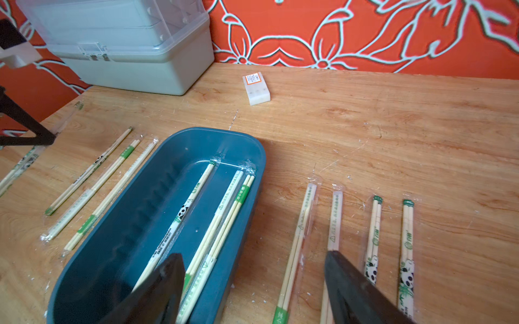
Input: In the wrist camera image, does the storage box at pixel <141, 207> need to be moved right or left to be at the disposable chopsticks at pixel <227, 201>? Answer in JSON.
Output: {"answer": "right"}
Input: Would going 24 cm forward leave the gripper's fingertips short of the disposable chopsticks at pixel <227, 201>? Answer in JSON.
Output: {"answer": false}
